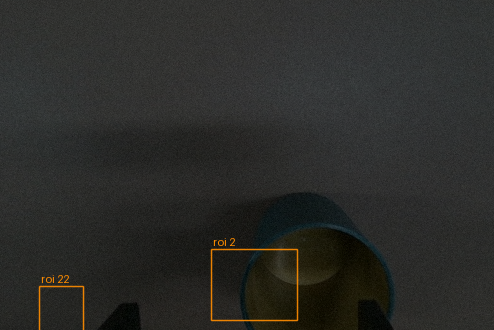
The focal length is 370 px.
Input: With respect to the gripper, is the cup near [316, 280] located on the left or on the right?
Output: Right
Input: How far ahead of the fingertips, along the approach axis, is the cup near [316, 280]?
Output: Around 116 mm
